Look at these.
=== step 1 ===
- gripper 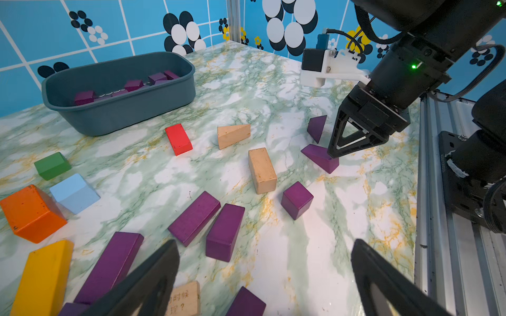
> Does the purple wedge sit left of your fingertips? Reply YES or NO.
NO.
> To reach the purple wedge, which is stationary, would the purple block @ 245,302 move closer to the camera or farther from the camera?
Farther.
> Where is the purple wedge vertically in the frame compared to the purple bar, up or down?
Up.
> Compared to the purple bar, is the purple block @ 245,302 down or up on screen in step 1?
Down.
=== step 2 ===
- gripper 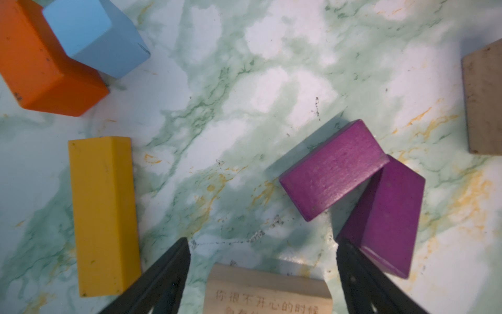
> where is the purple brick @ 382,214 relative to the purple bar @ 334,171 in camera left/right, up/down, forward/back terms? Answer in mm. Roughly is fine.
Right 26 mm, down 22 mm, back 4 mm.
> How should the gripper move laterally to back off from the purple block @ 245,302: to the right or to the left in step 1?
Right.
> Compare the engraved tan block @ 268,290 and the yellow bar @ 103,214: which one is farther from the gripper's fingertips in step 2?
The yellow bar.
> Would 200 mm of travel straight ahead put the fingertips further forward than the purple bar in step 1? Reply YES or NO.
YES.
